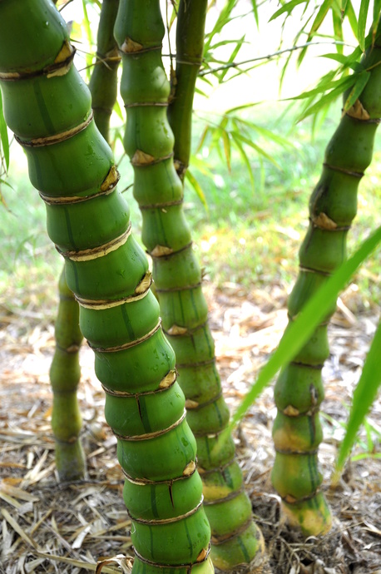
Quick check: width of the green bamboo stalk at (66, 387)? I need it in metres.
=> 0.04
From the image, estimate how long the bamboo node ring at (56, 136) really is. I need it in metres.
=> 0.07
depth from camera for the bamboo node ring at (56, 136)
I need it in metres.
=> 0.84
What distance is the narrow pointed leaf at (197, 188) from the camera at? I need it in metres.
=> 1.29
